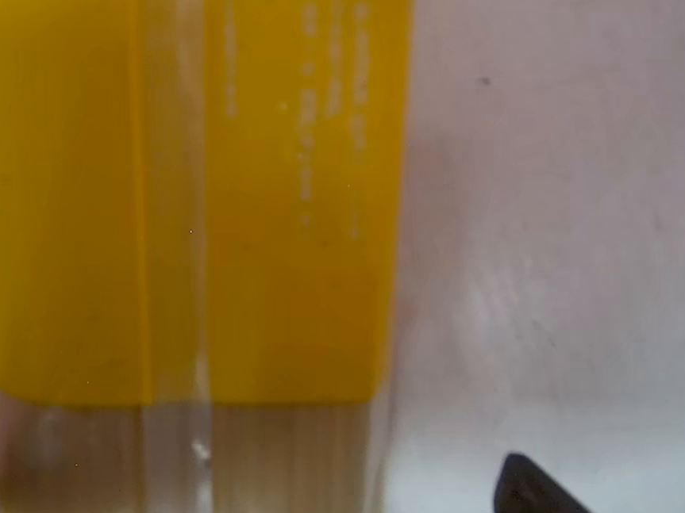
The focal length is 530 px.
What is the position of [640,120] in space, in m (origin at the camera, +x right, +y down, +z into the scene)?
(0.054, -0.024, 0.109)

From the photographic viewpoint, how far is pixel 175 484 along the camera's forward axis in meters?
0.118

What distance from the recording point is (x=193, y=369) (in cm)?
11.1

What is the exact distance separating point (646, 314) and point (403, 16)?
0.074m

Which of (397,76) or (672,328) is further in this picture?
(672,328)

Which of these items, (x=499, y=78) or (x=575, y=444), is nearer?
(x=499, y=78)

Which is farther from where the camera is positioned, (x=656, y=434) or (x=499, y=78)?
(x=656, y=434)

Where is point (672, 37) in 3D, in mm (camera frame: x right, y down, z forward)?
(57, -37, 104)

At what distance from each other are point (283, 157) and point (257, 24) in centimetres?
2.3

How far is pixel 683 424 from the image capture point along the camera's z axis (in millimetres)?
130

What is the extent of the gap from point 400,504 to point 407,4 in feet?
0.327

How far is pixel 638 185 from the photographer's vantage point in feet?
0.370

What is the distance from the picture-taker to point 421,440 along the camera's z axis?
0.414ft

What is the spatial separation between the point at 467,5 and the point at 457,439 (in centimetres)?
8.4

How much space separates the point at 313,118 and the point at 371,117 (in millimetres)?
11

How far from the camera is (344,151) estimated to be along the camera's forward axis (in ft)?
0.337

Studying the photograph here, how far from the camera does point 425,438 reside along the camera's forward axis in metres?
0.126

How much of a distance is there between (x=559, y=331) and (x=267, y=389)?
0.060 metres

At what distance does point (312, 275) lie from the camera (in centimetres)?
11.0

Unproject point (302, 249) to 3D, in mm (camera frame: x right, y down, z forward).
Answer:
(-9, -2, 108)

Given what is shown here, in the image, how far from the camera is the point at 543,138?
0.354 feet
